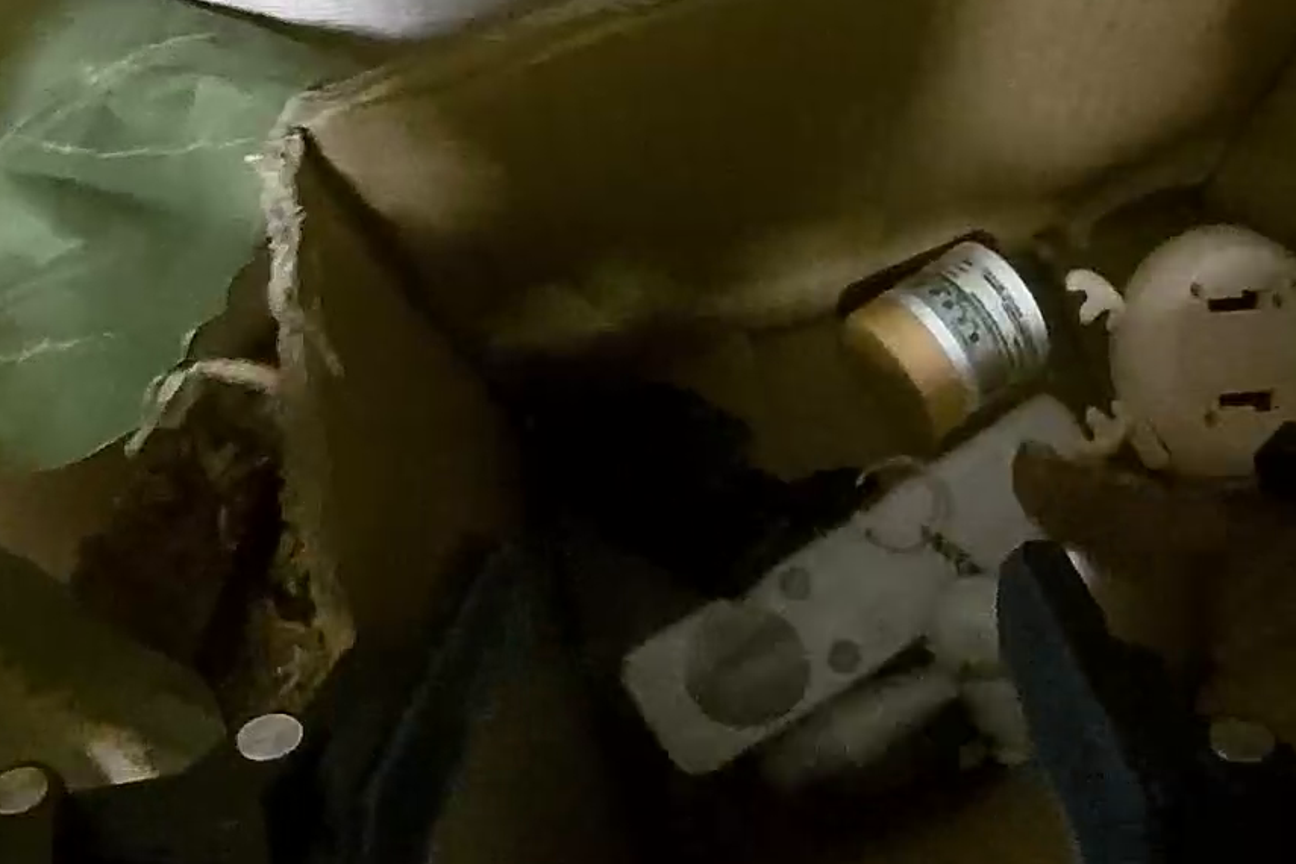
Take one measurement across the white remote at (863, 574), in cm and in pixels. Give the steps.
Actual size: about 3.3 cm
Edge pixels: (835, 530), (907, 644)
Apparent size = sqrt((907 - 835)^2 + (644 - 530)^2) = 135 px
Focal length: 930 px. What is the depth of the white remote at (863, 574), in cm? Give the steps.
Distance from the camera = focal length * actual size / apparent size = 930 * 3.3 / 135 = 22.7 cm
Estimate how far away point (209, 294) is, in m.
0.125
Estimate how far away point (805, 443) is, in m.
0.249
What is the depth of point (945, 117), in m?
0.193
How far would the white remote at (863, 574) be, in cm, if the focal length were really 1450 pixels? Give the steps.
Distance from the camera = focal length * actual size / apparent size = 1450 * 3.3 / 135 = 35.4 cm
